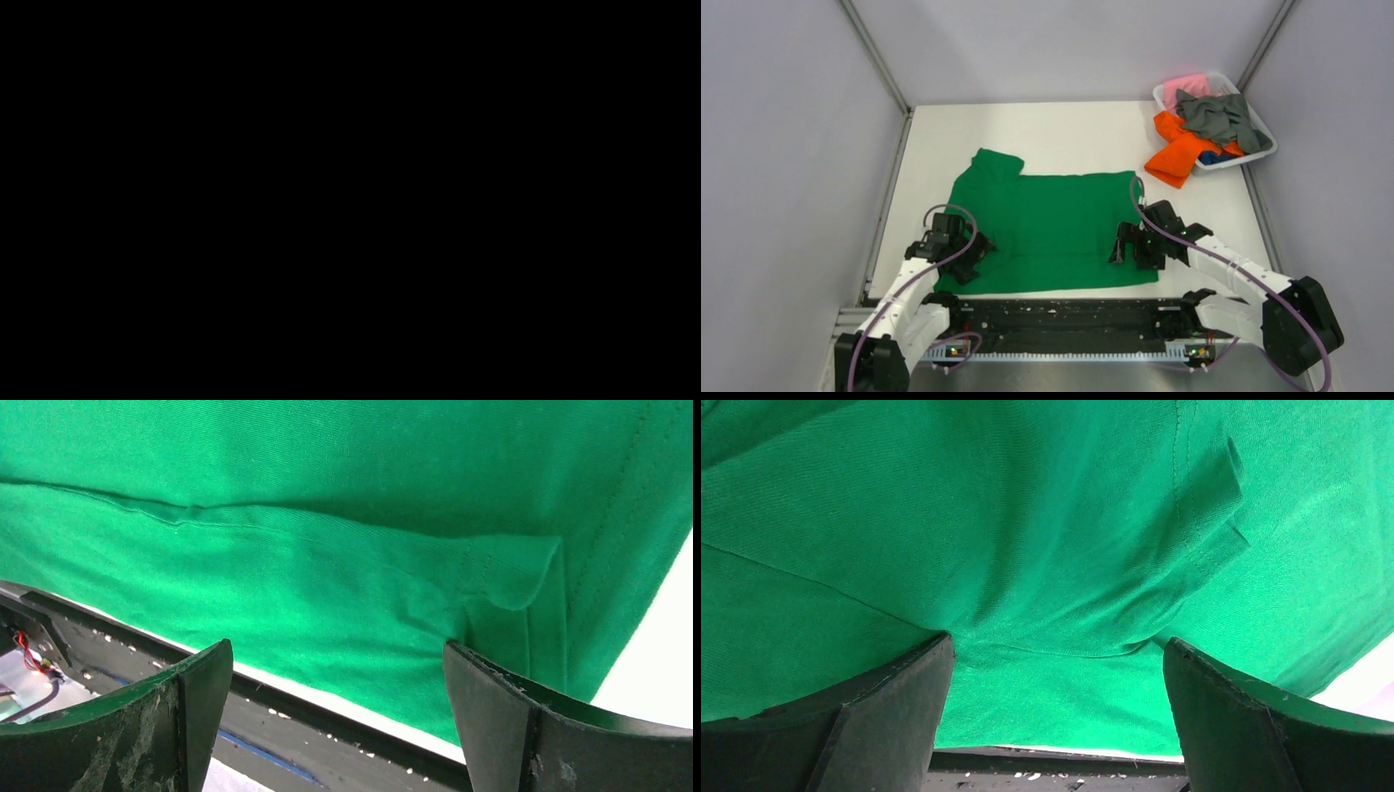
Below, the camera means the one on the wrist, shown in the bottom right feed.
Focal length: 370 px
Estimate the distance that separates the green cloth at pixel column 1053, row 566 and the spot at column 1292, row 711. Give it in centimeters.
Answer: 9.9 centimeters
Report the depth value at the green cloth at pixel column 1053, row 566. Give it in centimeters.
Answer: 15.2 centimeters
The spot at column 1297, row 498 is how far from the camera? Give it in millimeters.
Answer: 196 millimeters
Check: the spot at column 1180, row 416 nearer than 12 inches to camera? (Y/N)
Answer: Y
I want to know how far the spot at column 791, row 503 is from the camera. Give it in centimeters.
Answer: 10.0 centimeters
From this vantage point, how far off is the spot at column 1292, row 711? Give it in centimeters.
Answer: 7.4 centimeters
